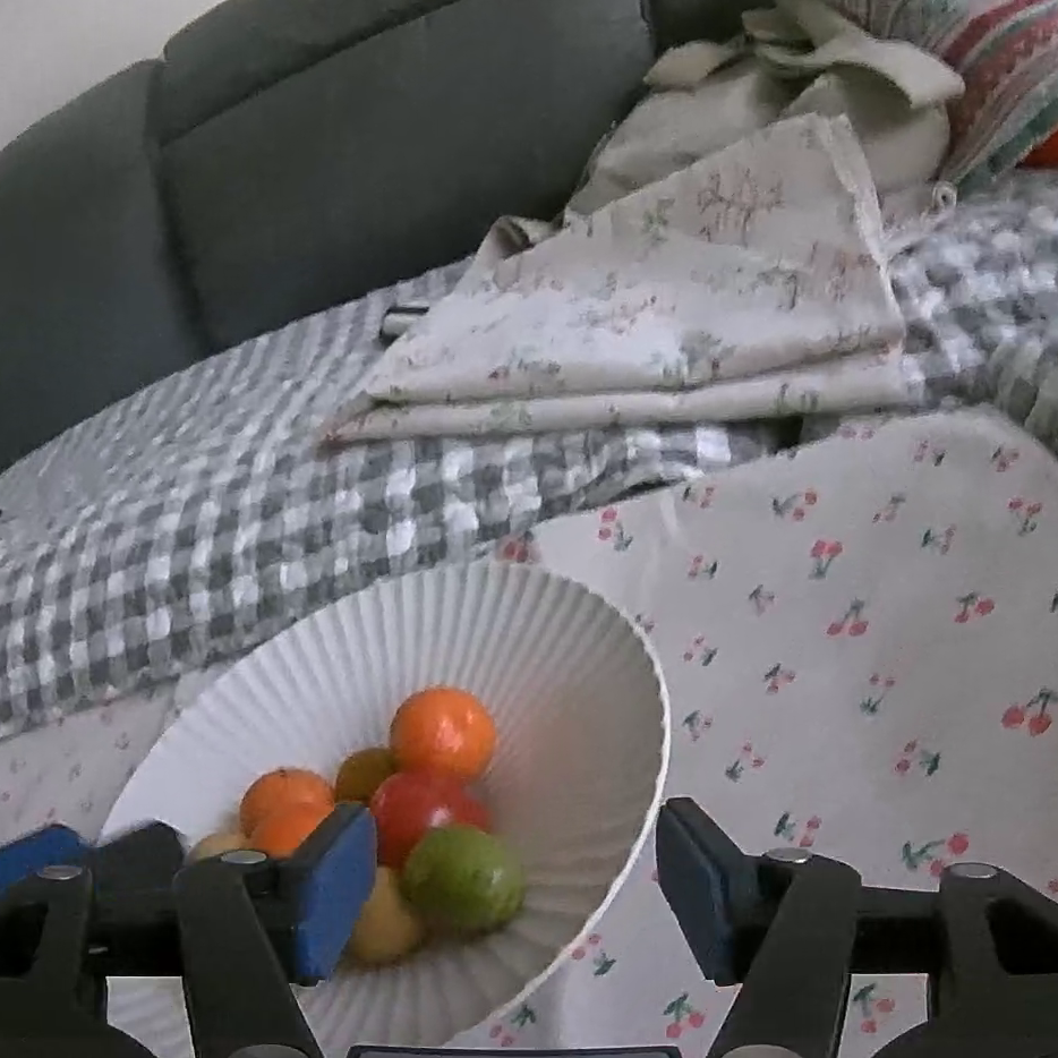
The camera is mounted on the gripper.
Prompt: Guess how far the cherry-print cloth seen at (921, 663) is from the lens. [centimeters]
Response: I'd estimate 24.0 cm.

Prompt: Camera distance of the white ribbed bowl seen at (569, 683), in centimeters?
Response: It's about 27.6 cm away.

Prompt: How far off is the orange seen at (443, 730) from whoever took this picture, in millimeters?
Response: 271 mm.

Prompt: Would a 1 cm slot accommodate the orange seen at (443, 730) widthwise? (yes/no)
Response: No.

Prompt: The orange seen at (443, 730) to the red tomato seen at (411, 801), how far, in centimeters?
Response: roughly 2.8 cm

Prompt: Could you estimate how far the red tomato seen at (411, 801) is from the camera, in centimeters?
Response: The camera is 25.2 cm from the red tomato seen at (411, 801).

